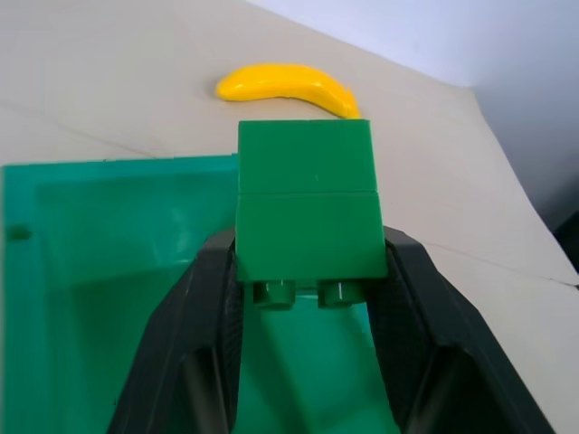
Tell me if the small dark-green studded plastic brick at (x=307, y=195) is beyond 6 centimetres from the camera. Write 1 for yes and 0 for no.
1
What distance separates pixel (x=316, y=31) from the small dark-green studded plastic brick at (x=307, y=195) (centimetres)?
50.4 centimetres
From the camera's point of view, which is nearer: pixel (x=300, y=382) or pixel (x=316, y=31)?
pixel (x=300, y=382)
